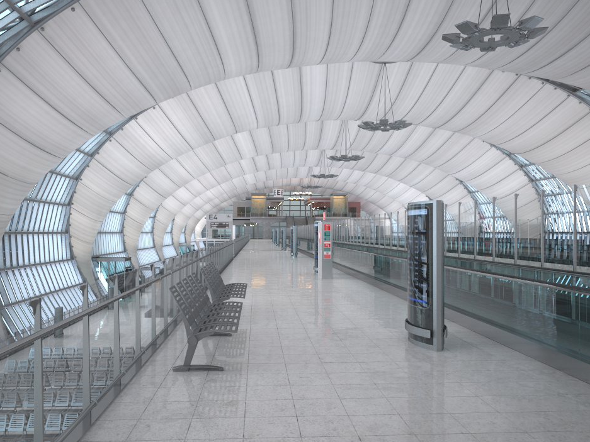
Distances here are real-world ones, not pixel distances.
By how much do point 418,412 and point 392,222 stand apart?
618 inches

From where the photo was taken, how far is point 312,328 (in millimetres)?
8565

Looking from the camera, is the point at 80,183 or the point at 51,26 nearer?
the point at 51,26

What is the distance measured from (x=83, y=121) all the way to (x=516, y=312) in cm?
2683

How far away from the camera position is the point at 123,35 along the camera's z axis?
1003 inches

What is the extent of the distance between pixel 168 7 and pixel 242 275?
43.7 ft

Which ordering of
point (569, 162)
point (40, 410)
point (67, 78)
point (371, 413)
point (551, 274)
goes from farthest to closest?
point (569, 162) → point (67, 78) → point (551, 274) → point (371, 413) → point (40, 410)

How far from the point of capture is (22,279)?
3566 centimetres

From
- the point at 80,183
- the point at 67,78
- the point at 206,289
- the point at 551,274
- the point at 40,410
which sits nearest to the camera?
the point at 40,410

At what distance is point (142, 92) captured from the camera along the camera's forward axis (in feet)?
97.2

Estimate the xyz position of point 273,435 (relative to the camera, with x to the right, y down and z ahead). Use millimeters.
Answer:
(-156, 1561, 4038)

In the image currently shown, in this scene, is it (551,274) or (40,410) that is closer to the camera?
(40,410)

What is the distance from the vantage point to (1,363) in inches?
117

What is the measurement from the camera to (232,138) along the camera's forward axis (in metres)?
62.2

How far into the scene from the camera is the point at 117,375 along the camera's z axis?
210 inches

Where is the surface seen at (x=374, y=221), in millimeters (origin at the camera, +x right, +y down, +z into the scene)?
(3281, 2, 22955)

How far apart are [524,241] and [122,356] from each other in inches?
296

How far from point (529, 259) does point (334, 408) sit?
6.63 meters

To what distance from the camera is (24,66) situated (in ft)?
81.4

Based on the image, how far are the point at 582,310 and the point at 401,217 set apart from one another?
42.9 feet

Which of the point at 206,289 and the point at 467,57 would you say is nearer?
the point at 206,289

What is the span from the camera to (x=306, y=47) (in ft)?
99.4

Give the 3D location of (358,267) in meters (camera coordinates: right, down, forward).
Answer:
(2.08, 1.53, 18.27)
